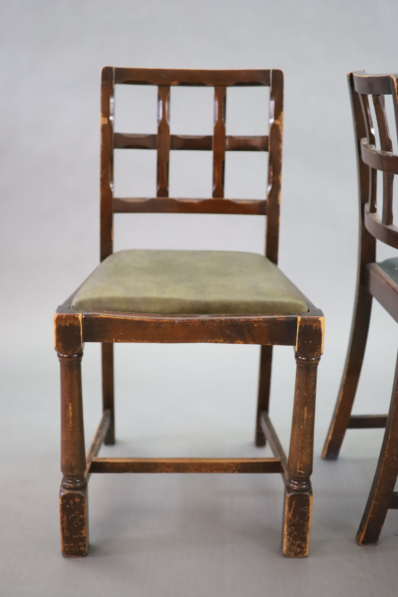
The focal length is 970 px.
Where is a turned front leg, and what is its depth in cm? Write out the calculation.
Location: (72, 461)
Edges: (70, 356), (74, 556)
Apparent size = sqrt((74 - 70)^2 + (556 - 356)^2) = 200 px
Real size ≈ 33.5 cm
Depth = focal length * real size / apparent size = 970 * 33.5 / 200 = 162.5 cm
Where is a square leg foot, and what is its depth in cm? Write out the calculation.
Location: (296, 523)
Edges: (295, 557), (298, 491)
Apparent size = sqrt((298 - 295)^2 + (557 - 491)^2) = 66 px
Real size ≈ 11.2 cm
Depth = focal length * real size / apparent size = 970 * 11.2 / 66 = 164.6 cm
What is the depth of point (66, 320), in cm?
156.1
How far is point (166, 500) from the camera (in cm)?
185.2
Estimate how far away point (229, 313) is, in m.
1.585
